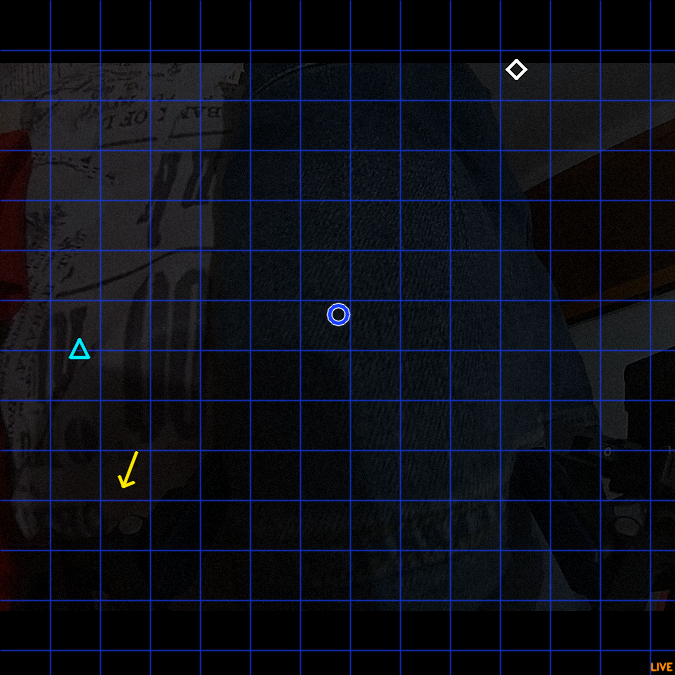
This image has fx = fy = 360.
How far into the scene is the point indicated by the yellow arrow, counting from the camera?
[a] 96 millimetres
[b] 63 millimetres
[a]
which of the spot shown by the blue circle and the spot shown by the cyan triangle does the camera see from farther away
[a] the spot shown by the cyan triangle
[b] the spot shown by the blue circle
[a]
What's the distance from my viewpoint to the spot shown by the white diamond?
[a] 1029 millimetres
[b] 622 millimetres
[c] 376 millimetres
[a]
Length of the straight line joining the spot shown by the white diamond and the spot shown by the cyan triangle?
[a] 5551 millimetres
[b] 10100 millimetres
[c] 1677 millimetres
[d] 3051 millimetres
[c]
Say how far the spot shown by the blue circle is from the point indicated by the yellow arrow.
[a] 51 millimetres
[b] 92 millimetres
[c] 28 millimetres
[b]
